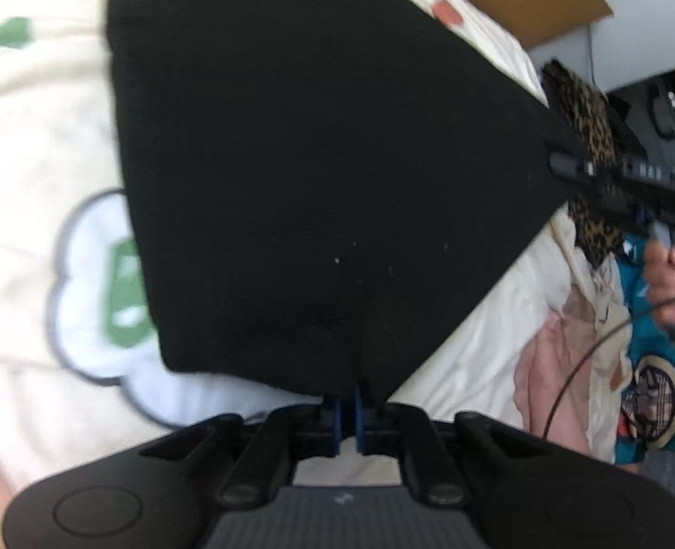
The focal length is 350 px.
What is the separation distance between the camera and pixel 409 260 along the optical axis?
19.5 cm

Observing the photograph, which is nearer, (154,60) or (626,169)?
(154,60)

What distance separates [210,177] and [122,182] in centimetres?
4.6

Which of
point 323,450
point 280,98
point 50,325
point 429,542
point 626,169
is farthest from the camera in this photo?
point 626,169

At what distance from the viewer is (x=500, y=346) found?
24.8 cm

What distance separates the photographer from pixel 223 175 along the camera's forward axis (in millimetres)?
153

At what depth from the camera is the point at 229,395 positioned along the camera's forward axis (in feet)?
0.510

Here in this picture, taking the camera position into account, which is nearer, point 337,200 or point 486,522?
point 486,522

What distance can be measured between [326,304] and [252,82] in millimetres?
123

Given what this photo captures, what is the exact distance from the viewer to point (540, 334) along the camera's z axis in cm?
27.1

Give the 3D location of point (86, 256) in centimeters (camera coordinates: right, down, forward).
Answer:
(-12.0, -1.1, 13.5)

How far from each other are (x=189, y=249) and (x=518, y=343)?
253mm

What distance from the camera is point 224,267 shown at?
148 millimetres

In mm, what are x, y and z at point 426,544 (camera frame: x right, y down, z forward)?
(13, 40, 39)

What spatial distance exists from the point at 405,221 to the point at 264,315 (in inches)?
3.93

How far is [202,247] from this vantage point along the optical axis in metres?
0.146

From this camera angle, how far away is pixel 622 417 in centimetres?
40.9

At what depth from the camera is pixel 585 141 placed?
14.27 inches

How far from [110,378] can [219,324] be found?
0.200ft

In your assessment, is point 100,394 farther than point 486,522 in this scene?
Yes

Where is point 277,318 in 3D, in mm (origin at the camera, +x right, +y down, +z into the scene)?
(-27, 20, 154)

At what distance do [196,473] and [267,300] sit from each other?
9.9cm

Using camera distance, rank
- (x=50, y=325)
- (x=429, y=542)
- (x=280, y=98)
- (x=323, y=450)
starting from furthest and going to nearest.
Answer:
(x=280, y=98) → (x=50, y=325) → (x=323, y=450) → (x=429, y=542)
